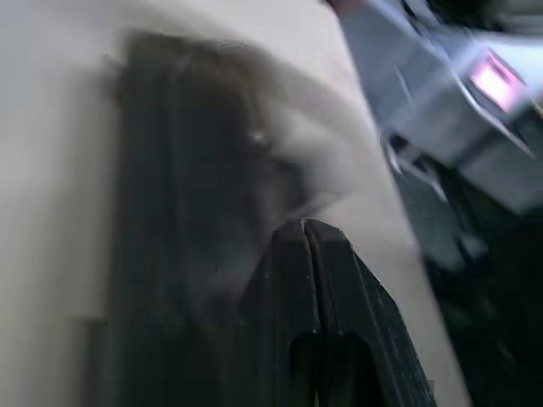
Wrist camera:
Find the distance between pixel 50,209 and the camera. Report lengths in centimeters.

The distance between the lens and pixel 50,209 is 13 cm.

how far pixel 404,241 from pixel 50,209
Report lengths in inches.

Pixel 404,241 and pixel 50,209 sit about 9 in from each other.

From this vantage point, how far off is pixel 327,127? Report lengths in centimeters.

The range from the camera to pixel 327,127 is 31 cm.

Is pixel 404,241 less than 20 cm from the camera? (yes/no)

no

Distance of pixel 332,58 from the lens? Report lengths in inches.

The range from the camera to pixel 332,58 is 17 in.

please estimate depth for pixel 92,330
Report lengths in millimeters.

Relative to the camera, pixel 92,330 sits at a depth of 111 mm.

